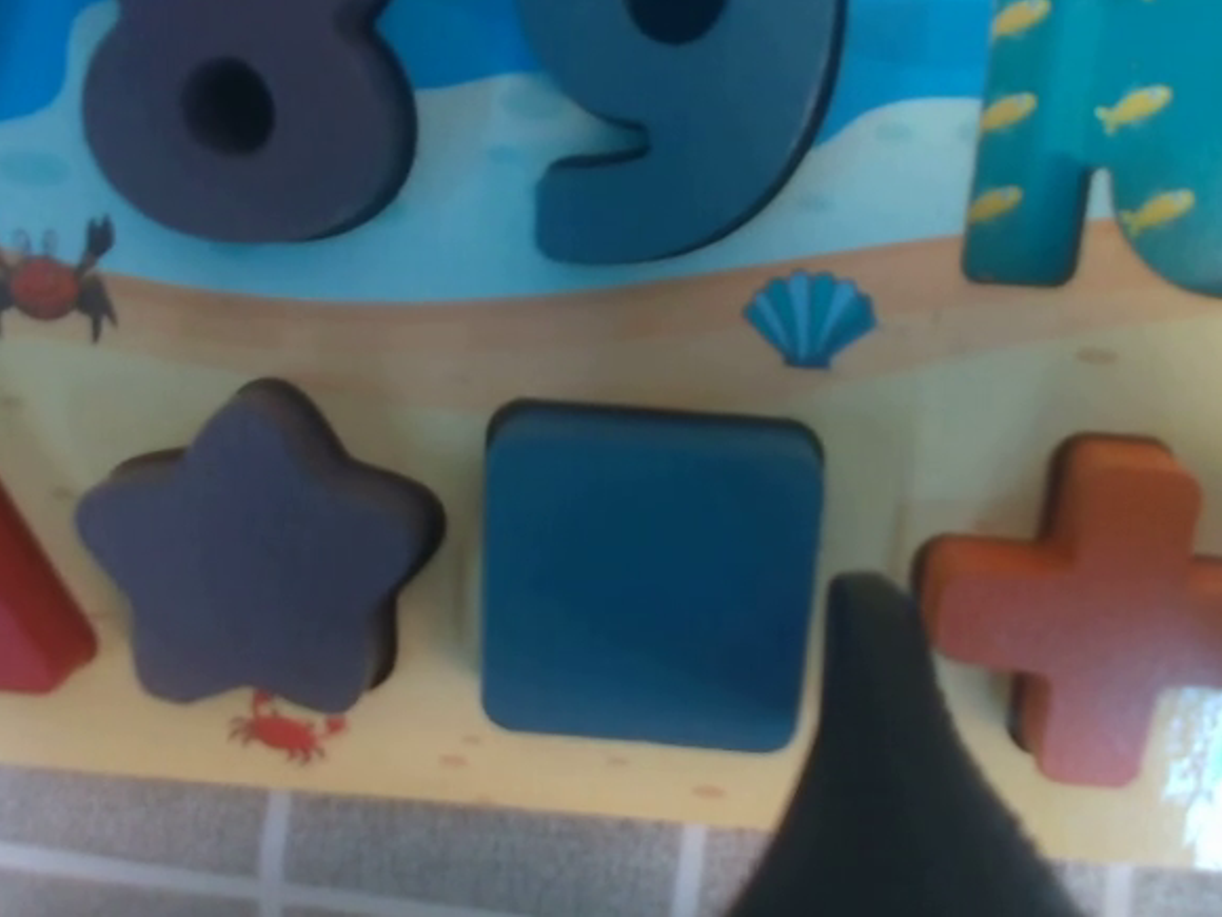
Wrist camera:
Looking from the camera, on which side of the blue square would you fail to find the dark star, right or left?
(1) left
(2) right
(2) right
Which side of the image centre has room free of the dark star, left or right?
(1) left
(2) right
(2) right
